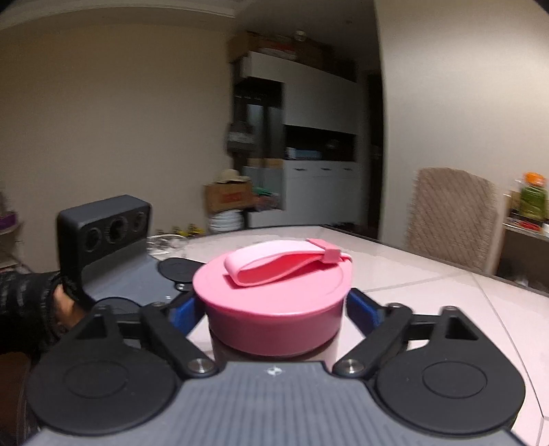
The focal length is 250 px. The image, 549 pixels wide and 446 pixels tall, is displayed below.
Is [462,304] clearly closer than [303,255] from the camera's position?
No

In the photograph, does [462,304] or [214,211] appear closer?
[462,304]

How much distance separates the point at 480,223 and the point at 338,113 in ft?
7.563

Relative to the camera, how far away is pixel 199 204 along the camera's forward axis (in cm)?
238.8

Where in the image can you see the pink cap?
(274, 319)

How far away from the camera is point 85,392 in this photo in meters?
0.034

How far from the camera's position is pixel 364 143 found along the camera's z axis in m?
3.036

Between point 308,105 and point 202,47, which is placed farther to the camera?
point 308,105

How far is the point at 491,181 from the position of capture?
853mm

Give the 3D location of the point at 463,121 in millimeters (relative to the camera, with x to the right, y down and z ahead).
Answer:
(924, -530, 907)

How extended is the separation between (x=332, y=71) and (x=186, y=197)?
2180 mm

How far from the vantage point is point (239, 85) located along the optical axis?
2207mm

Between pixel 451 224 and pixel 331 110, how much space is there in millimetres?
2161

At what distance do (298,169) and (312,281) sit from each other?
8.311 ft

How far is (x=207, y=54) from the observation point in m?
2.009

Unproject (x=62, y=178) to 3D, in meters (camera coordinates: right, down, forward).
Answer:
(-1.804, -0.440, 1.577)

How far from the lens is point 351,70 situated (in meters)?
2.728

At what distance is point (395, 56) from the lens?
1.093 m
